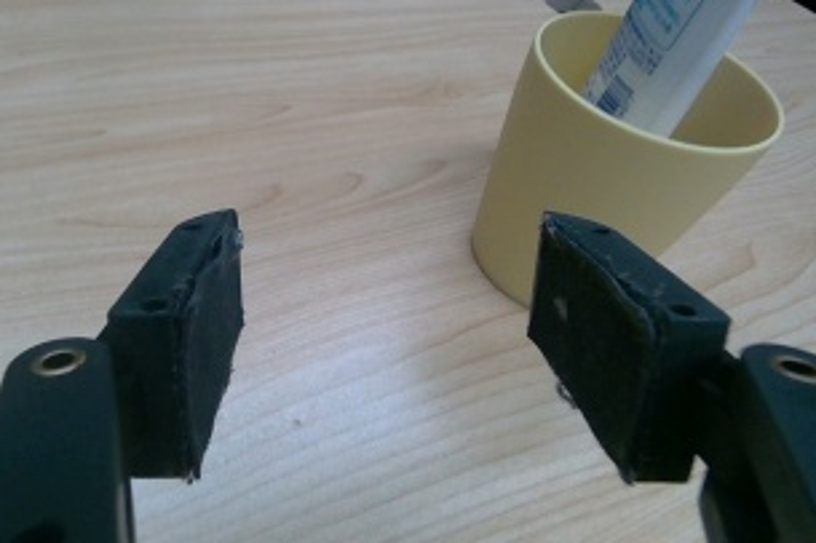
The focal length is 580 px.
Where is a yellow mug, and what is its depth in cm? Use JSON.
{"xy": [622, 164], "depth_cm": 18.3}
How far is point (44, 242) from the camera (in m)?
0.240
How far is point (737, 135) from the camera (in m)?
0.211
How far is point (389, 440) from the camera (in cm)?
20.4
